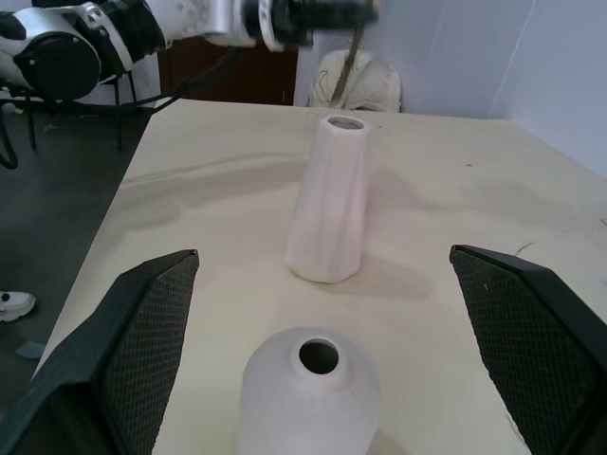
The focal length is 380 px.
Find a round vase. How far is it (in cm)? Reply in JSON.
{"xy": [308, 399], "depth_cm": 16.0}
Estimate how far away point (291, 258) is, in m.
0.34
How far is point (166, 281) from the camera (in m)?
0.08
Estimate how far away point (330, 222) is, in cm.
31.7
